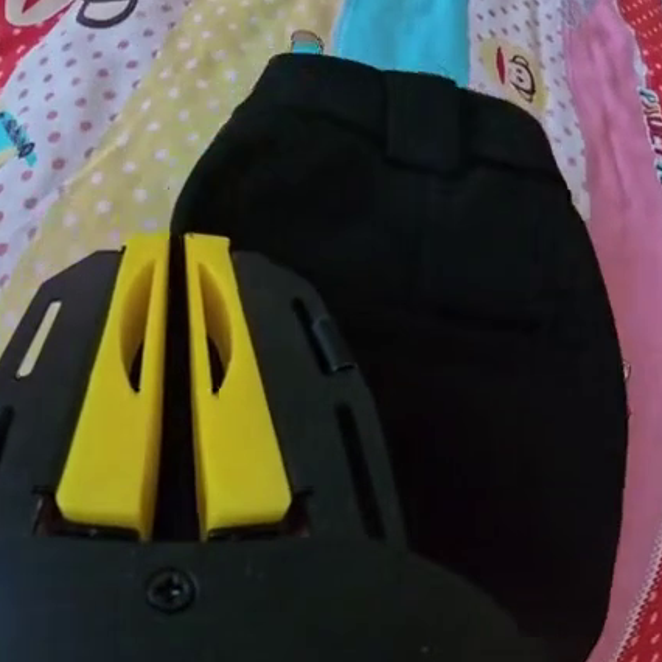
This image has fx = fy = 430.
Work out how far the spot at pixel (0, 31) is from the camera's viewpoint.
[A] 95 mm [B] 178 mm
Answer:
[B] 178 mm
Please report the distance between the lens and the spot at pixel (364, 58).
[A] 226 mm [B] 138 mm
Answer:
[A] 226 mm
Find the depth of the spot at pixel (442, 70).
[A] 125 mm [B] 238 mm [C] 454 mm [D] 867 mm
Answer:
[B] 238 mm
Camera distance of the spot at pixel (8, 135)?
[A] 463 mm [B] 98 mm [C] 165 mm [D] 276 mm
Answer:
[C] 165 mm
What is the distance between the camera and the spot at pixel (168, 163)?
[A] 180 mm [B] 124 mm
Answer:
[A] 180 mm
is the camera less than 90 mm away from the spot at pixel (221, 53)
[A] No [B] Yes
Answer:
[A] No
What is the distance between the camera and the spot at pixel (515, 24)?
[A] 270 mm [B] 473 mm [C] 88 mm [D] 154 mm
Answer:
[A] 270 mm
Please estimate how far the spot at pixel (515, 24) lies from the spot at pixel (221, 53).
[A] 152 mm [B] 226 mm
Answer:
[B] 226 mm
